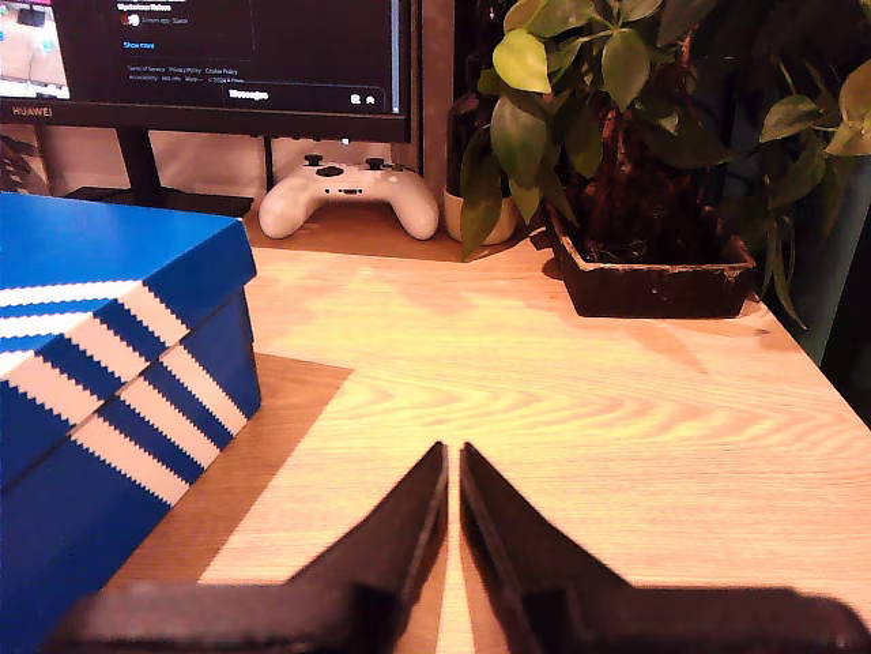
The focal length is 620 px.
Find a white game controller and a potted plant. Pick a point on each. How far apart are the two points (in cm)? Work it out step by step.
White game controller: at (350, 198), depth ≈ 56.9 cm
Potted plant: at (640, 164), depth ≈ 43.8 cm
Offset in the image plane ≈ 22.4 cm
Depth offset = 56.9 − 43.8 = 13.1 cm
Distance = √(offset in the image plane² + depth offset²) = √(22.4² + 13.1²) = 25.9 cm
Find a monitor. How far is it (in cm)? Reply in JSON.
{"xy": [206, 61], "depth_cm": 42.4}
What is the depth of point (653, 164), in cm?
43.9
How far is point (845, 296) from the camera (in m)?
0.446
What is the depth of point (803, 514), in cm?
29.6
